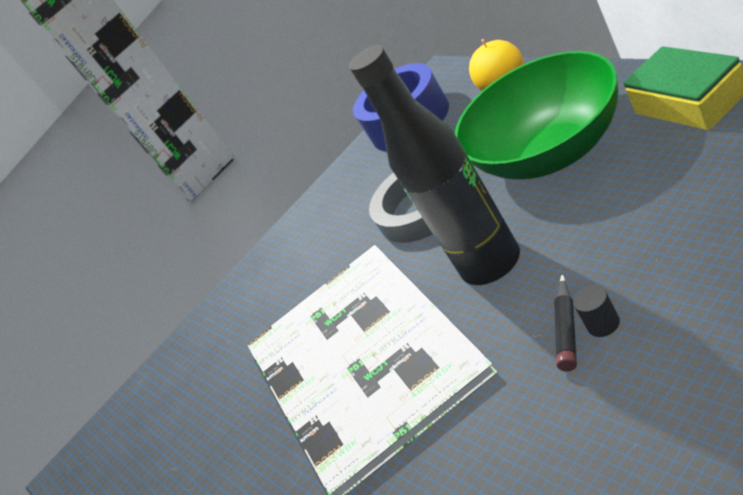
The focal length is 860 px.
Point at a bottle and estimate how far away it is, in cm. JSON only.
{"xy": [437, 175], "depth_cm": 69.5}
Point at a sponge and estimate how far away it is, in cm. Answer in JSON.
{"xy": [686, 87], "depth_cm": 75.8}
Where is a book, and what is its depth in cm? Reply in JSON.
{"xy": [366, 369], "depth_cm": 74.9}
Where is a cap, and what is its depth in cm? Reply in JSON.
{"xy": [596, 311], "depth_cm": 64.0}
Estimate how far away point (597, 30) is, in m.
2.48
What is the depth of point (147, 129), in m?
2.88
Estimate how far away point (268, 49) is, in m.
3.74
